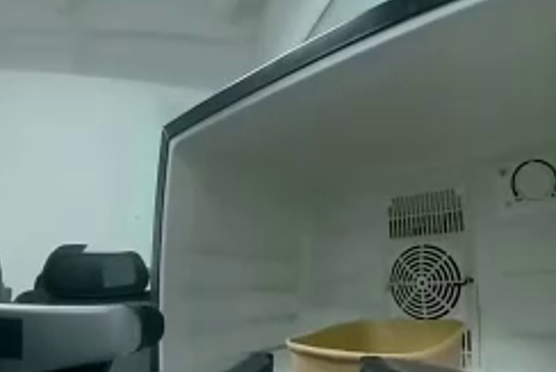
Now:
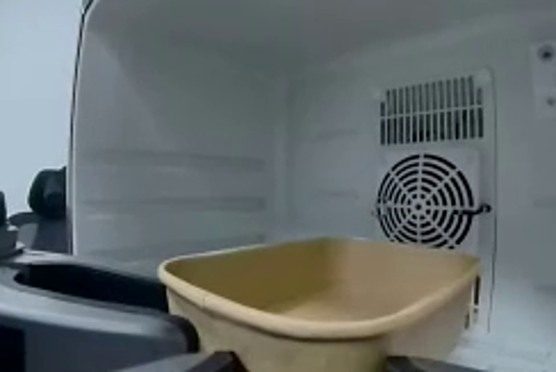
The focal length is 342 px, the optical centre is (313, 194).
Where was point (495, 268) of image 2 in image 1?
[481, 322]
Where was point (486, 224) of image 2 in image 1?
[471, 291]
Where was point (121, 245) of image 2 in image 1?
[191, 319]
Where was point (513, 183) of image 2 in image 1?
[487, 261]
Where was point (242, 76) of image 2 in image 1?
[280, 187]
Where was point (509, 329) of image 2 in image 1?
[494, 364]
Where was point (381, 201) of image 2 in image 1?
[394, 280]
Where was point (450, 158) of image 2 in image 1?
[442, 247]
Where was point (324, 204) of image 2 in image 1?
[346, 286]
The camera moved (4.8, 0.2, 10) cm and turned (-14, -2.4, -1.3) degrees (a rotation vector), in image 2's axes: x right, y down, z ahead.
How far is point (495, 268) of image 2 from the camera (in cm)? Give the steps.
Same point in image 1: (481, 322)
Lens distortion: too large to triangulate
Depth ≈ 22.7 cm
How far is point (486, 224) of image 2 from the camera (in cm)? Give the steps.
Same point in image 1: (471, 291)
Lens distortion: too large to triangulate
Depth ≈ 23.1 cm
